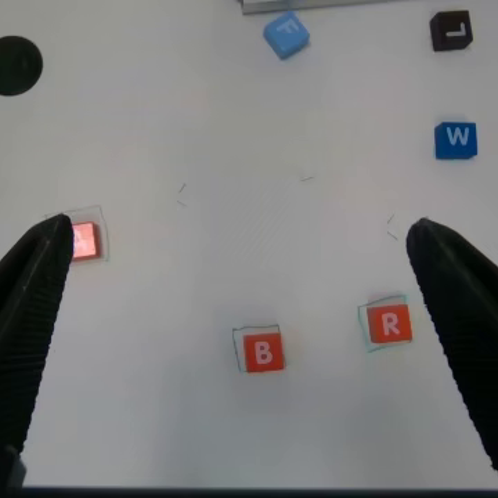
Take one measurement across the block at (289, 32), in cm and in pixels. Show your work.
Actual size ≈ 3.2 cm
Edges: (271, 46), (301, 24)
Size in the image = √((301 - 271)² + (46 - 24)²) = 37 px
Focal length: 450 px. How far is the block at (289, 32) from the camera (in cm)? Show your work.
Distance from the camera = focal length × actual size / size in the image = 450 × 3.2 / 37 = 38.9 cm
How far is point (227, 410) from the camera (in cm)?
37.1
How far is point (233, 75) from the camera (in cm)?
40.7
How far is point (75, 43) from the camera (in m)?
0.410
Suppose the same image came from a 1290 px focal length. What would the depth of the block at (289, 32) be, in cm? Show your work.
Distance from the camera = focal length × actual size / size in the image = 1290 × 3.2 / 37 = 111.6 cm
